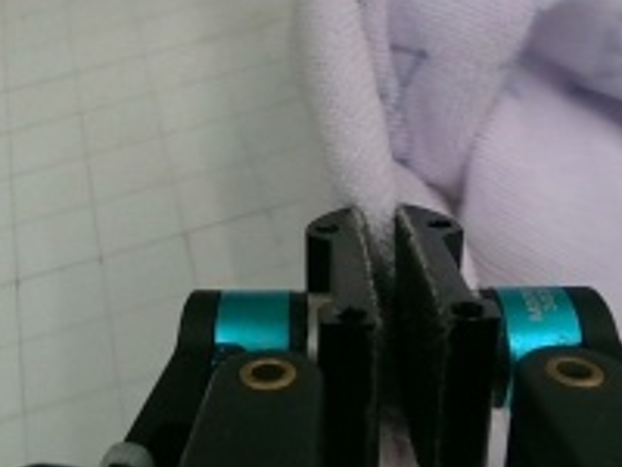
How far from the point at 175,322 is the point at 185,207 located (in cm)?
3.7

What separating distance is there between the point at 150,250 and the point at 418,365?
4.50 inches

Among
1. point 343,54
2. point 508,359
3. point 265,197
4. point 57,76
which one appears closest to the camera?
point 508,359

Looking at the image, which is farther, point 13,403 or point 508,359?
point 13,403

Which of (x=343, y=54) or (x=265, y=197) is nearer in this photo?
(x=343, y=54)

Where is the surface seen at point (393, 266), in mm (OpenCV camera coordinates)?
(14, 6, 119)

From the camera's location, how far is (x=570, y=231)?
165mm

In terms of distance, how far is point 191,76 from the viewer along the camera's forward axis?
8.88 inches

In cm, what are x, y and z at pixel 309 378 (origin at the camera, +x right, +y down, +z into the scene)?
(0.0, 1.5, 6.9)

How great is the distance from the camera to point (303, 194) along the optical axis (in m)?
0.194

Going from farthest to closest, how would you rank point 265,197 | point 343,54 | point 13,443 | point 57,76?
point 57,76, point 265,197, point 13,443, point 343,54

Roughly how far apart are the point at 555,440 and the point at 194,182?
5.99 inches

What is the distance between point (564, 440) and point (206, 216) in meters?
0.143

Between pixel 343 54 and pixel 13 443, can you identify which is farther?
pixel 13 443

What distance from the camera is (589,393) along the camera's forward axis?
2.64 inches

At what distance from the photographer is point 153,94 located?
0.222m

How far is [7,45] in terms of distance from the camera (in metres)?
0.243

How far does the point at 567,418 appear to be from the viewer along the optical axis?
63mm

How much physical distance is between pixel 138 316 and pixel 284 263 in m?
0.041

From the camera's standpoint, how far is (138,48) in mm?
236

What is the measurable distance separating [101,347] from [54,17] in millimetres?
141

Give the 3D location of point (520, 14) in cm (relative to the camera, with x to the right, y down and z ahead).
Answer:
(4.8, -5.1, 15.7)

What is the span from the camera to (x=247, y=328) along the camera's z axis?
0.085m
